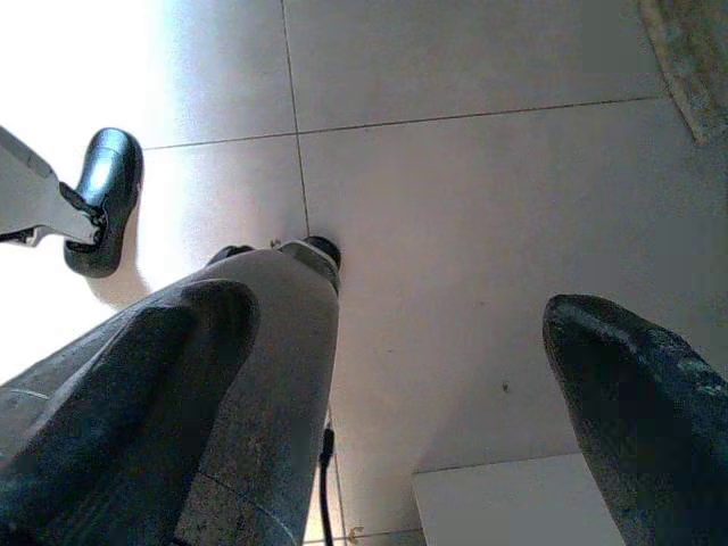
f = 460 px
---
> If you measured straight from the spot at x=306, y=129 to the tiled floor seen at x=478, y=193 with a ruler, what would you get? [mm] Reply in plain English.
My estimate is 234 mm.
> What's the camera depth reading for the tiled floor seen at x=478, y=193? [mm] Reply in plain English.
About 595 mm.
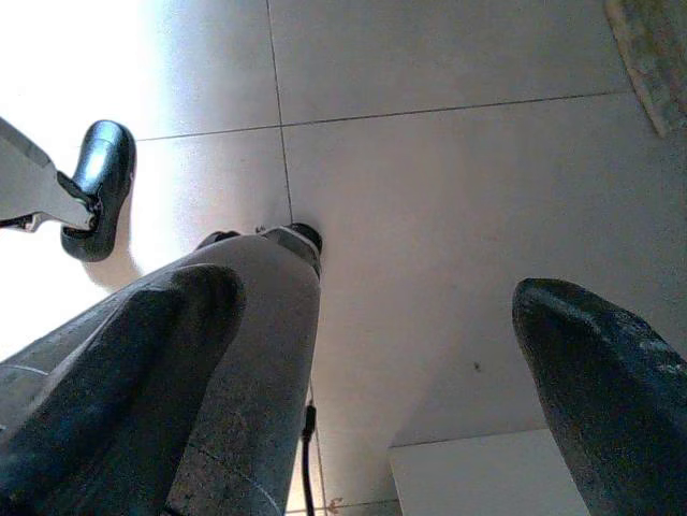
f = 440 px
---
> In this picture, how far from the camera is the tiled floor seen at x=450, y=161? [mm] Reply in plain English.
The camera is 591 mm from the tiled floor seen at x=450, y=161.
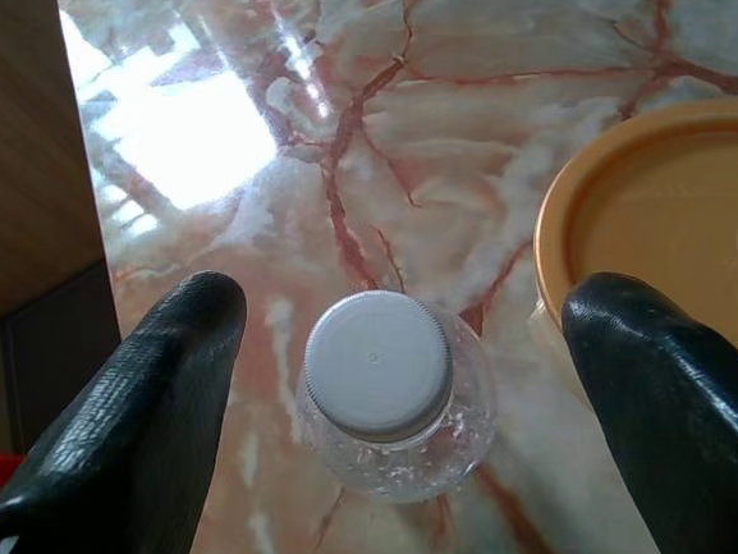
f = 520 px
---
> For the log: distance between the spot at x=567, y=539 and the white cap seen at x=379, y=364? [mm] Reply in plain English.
My estimate is 131 mm.
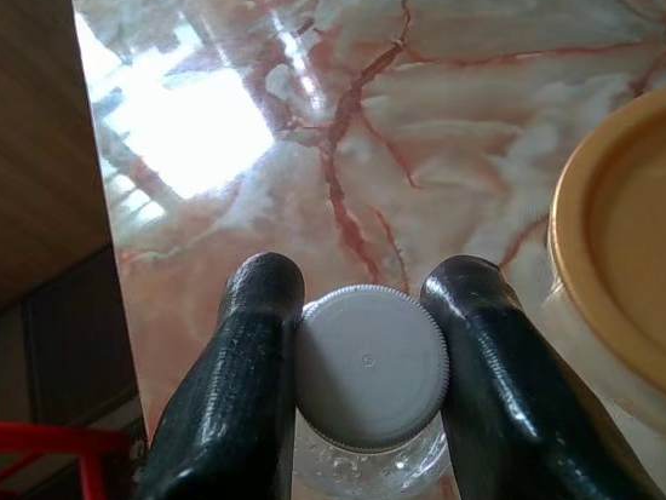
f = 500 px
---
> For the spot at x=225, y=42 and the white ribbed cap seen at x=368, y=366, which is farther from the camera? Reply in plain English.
The spot at x=225, y=42 is the farther one.
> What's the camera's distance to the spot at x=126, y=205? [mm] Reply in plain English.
Approximately 312 mm.
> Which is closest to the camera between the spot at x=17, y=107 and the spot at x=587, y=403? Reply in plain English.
The spot at x=587, y=403 sits closer.
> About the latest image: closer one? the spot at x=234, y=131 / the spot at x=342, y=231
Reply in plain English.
The spot at x=342, y=231 sits closer.
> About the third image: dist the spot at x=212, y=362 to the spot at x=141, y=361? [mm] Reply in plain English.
I'd say 17 mm.
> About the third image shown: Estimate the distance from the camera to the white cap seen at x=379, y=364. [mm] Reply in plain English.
The camera is 96 mm from the white cap seen at x=379, y=364.
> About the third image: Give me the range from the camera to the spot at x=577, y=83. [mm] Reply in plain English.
281 mm from the camera.
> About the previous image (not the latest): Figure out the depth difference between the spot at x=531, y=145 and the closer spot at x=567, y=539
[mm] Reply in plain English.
It's 88 mm farther away.
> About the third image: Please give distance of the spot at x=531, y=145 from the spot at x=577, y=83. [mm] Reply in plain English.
My estimate is 49 mm.
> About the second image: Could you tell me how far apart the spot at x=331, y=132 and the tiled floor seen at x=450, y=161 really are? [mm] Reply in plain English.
About 166 mm.
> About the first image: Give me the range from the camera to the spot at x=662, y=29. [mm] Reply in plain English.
585 mm.
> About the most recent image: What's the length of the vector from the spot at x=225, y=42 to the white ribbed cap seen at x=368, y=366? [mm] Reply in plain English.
350 mm or so.
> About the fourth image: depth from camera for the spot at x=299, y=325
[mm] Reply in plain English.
Roughly 88 mm from the viewpoint.
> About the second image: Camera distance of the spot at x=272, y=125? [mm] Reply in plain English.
It's roughly 580 mm from the lens.
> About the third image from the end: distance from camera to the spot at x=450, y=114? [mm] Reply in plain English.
About 584 mm.
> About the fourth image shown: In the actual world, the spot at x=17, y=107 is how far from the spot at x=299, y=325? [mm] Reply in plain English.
Somewhere around 1096 mm.
